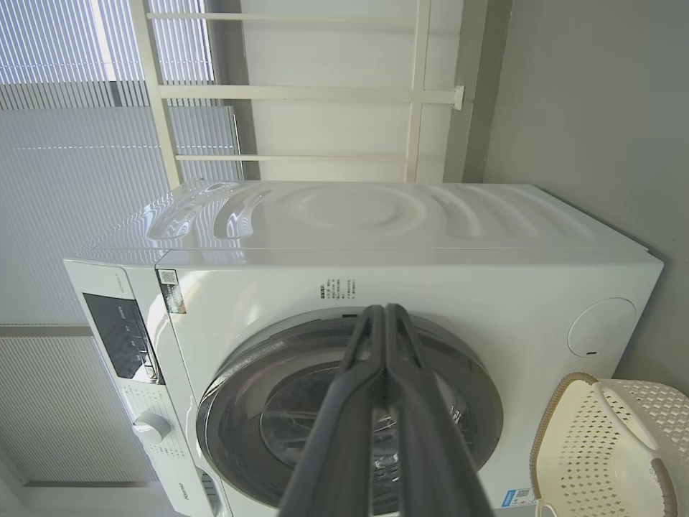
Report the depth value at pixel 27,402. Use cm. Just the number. 173.9
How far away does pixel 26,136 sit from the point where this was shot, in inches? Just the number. 47.4
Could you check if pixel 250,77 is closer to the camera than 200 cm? Yes.
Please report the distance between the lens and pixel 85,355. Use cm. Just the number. 161.9
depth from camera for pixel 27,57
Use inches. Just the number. 43.7
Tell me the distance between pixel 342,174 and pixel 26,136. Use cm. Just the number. 105.2
